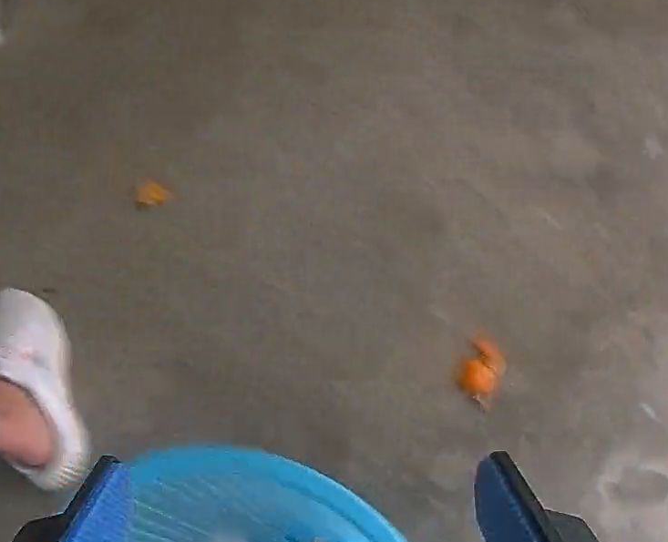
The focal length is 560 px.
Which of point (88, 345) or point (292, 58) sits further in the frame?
point (292, 58)

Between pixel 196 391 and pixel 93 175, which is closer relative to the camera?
pixel 196 391

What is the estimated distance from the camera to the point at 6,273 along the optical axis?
0.643m

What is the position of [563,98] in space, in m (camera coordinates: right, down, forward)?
(0.282, -0.216, 0.628)

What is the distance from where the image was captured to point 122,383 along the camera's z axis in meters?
0.537

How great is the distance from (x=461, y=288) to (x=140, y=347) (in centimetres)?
32.9

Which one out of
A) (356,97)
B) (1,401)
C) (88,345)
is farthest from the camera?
(356,97)

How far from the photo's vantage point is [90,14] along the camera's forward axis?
3.083 ft

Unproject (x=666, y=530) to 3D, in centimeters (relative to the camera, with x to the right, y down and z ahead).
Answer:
(29.1, 21.4, 38.2)

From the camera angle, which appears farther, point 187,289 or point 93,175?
point 93,175

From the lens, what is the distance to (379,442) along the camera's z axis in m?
0.468

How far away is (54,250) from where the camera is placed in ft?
2.114

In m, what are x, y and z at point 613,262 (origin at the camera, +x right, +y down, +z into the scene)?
(0.280, -0.013, 0.514)

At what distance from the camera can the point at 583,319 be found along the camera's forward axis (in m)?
0.491

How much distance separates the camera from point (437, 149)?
2.022ft

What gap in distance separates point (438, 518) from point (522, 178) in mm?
361

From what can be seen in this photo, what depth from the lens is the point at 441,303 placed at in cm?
52.3

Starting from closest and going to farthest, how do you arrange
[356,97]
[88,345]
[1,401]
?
[1,401] → [88,345] → [356,97]

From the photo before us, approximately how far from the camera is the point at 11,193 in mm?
719

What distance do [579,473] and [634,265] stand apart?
218 millimetres

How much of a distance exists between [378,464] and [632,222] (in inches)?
14.18

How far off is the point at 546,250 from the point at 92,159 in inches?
23.09

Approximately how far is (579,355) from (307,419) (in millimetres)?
255
